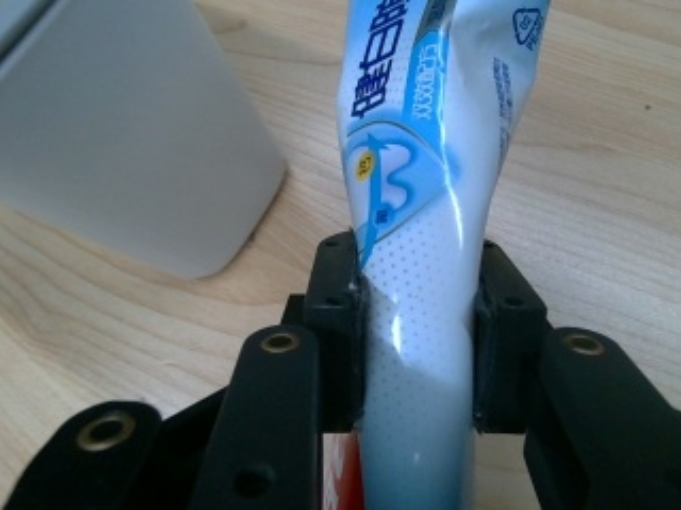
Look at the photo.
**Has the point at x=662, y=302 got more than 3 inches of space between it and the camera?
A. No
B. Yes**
B

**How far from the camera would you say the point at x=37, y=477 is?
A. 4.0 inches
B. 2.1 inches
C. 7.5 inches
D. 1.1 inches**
B

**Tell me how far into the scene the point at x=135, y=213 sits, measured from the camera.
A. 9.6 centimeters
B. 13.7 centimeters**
B

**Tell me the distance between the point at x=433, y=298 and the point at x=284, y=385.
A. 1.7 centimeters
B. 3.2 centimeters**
B

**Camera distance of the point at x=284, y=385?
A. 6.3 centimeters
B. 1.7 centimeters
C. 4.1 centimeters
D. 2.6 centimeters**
A

